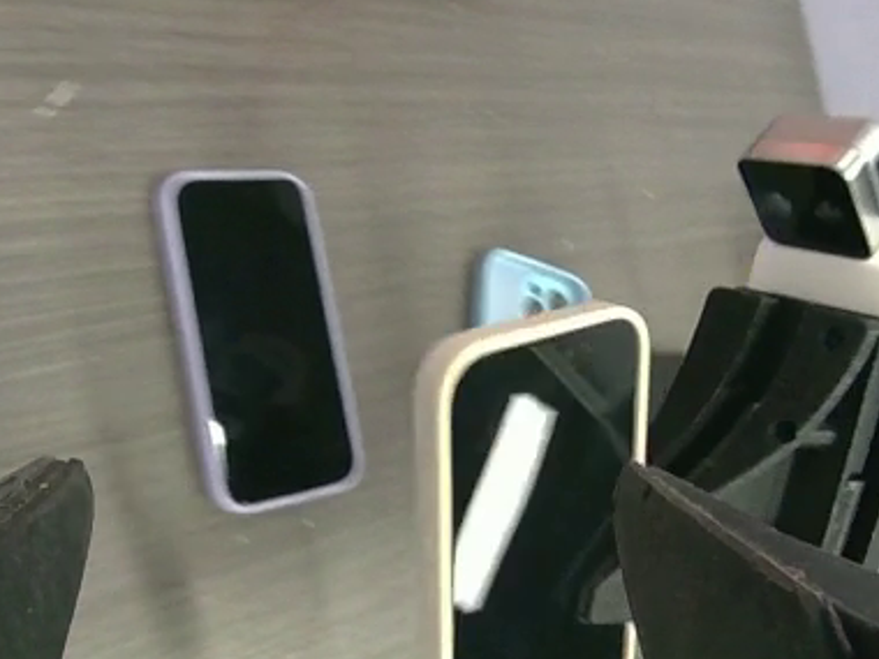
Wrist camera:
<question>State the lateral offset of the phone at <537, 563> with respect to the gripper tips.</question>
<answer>Best guess: 4.9 cm to the right.</answer>
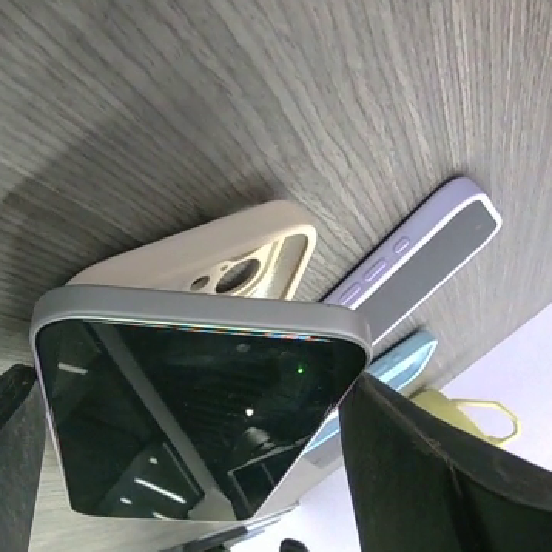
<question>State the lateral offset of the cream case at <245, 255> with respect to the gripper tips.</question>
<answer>Best guess: 1.4 cm to the right.</answer>
